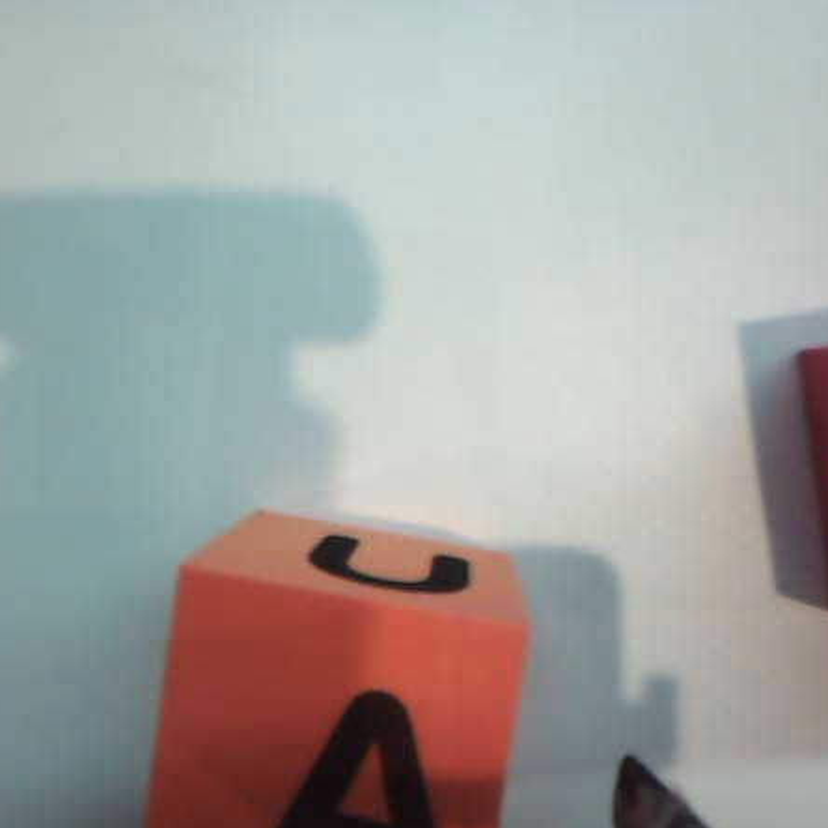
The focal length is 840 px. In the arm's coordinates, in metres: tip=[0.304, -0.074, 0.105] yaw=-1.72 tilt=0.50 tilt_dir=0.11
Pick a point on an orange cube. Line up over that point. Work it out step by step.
Orange cube: at (340, 698)
Where the gripper would land: (320, 707)
Offset right in the image ≈ 0.003 m
Offset up in the image ≈ 0.001 m
Image right, in the arm's axes = (cos(yaw), sin(yaw)) = (cos(-1.72), sin(-1.72)) = (-0.149, -0.989)
Image up, in the arm's axes = (-sin(yaw), cos(yaw)) = (0.989, -0.149)
Move = offset right × image right + offset up × image up = 0.003 × (-0.149, -0.989) + 0.001 × (0.989, -0.149) = (0.001, -0.003) m
New position = tip + move = (0.304, -0.074) + (0.001, -0.003) = (0.305, -0.077) m
Distance to move = √(0.001² + (-0.003)²) = 0.003 m
Already lined up (within 0.02 m)? 0.003 < 0.02, so yes
